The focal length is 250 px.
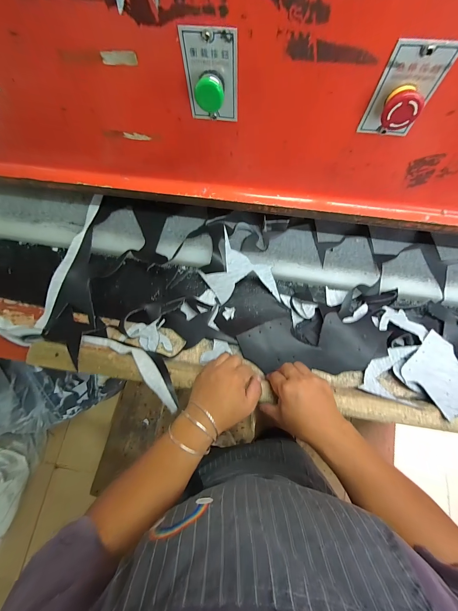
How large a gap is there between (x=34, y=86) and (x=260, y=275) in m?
0.42

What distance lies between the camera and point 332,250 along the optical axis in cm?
48.1

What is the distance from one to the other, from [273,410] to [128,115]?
0.47 meters

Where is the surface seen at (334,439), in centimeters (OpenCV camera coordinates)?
(13.5, 17.1, 31.5)

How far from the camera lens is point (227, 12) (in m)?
0.23

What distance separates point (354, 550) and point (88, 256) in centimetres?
56.7

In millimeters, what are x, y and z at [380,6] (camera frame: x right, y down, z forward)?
(132, -260, 214)

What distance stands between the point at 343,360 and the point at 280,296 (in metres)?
0.16

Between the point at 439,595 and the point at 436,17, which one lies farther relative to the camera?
the point at 436,17

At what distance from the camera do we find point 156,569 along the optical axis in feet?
0.60

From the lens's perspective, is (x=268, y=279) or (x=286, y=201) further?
(x=268, y=279)

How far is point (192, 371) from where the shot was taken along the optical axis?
40.9cm

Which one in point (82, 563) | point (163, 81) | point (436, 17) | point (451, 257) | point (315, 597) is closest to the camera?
point (315, 597)

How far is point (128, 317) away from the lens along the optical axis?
0.45m

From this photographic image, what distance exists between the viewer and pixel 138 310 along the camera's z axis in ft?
1.50

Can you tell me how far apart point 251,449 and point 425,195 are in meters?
0.62

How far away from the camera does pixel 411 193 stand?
39.8 centimetres

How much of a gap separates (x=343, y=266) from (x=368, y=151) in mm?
191

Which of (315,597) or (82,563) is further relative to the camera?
(82,563)

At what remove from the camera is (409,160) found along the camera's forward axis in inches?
13.55

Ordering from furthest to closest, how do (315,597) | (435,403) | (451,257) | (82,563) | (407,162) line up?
(451,257)
(435,403)
(407,162)
(82,563)
(315,597)

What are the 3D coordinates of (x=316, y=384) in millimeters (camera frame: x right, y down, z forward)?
(123, 111, 347)

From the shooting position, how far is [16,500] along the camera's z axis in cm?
109.2
